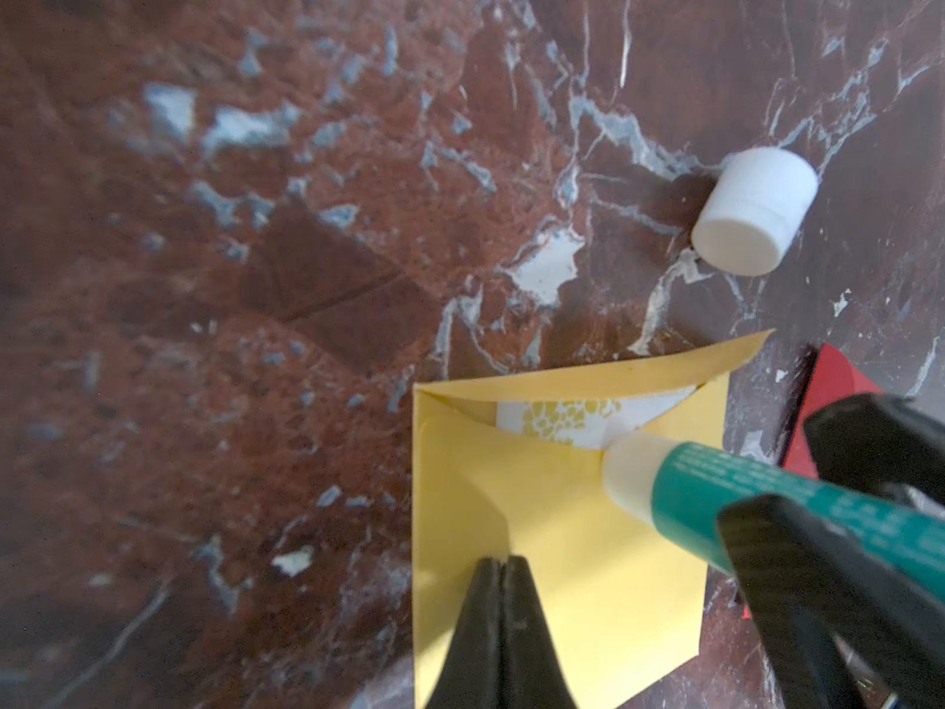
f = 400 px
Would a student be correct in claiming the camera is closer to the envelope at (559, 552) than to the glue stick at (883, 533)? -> No.
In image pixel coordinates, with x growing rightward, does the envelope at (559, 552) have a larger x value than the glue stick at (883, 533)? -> No.
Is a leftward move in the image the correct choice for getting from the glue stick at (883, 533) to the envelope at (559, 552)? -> Yes.
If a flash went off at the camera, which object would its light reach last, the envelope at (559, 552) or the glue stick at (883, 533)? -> The envelope.
